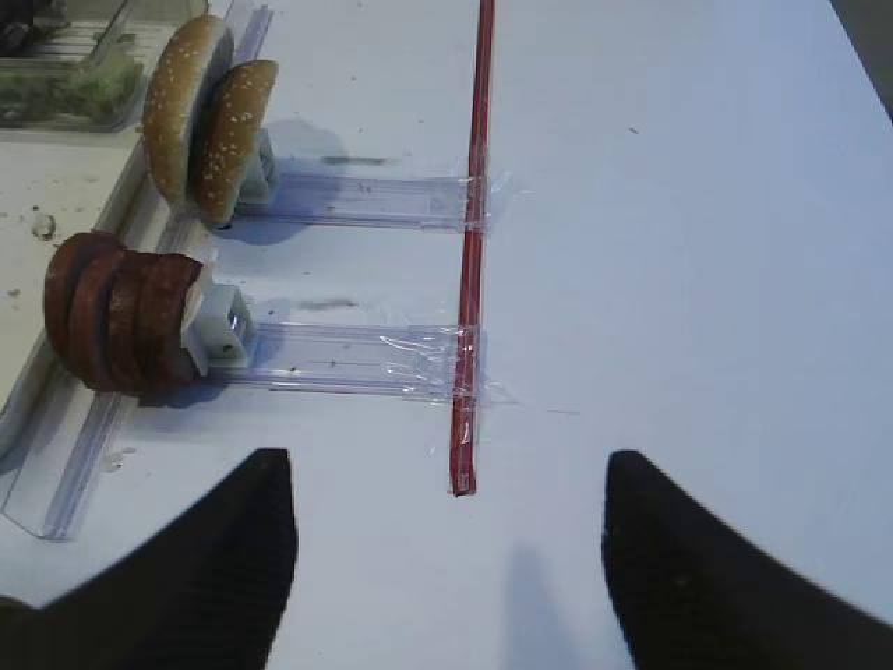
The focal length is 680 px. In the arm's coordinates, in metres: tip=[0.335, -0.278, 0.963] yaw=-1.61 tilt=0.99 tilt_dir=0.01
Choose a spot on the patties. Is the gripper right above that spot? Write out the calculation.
Patties: at (119, 314)
Where the gripper would land: (478, 660)
Gap right in the picture ≈ -0.143 m
Gap up in the picture ≈ 0.118 m
Picture right, in the arm's axes = (cos(yaw), sin(yaw)) = (cos(-1.61), sin(-1.61)) = (-0.039, -0.999)
Picture up, in the arm's axes = (-sin(yaw), cos(yaw)) = (0.999, -0.039)
Move = gap right × picture right + gap up × picture up = -0.143 × (-0.039, -0.999) + 0.118 × (0.999, -0.039) = (0.123, 0.138) m
Goal = tip + move = (0.335, -0.278) + (0.123, 0.138) = (0.458, -0.140) m
Distance to move = √(0.123² + 0.138²) = 0.185 m
Lined up (within 0.02 m)? 0.185 ≥ 0.02, so no
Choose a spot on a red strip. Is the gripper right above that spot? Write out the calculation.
Red strip: at (473, 267)
Where the gripper would land: (478, 660)
Gap right in the picture ≈ 0.001 m
Gap up in the picture ≈ 0.192 m
Picture right, in the arm's axes = (cos(yaw), sin(yaw)) = (cos(-1.61), sin(-1.61)) = (-0.039, -0.999)
Picture up, in the arm's axes = (-sin(yaw), cos(yaw)) = (0.999, -0.039)
Move = gap right × picture right + gap up × picture up = 0.001 × (-0.039, -0.999) + 0.192 × (0.999, -0.039) = (0.192, -0.008) m
Goal = tip + move = (0.335, -0.278) + (0.192, -0.008) = (0.527, -0.286) m
Distance to move = √(0.192² + (-0.008)²) = 0.192 m
Lined up (within 0.02 m)? 0.192 ≥ 0.02, so no
